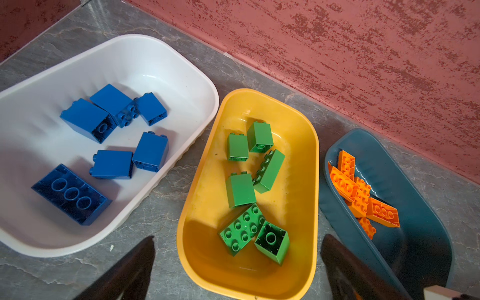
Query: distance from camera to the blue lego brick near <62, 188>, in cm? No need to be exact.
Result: 19 centimeters
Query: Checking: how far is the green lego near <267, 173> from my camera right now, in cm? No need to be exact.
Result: 26 centimeters
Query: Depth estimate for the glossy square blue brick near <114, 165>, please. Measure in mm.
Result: 212 millimeters
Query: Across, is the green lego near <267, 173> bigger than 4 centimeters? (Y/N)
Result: N
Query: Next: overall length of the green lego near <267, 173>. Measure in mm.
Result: 70 millimeters
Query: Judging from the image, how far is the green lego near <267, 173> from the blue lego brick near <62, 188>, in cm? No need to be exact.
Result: 25 centimeters
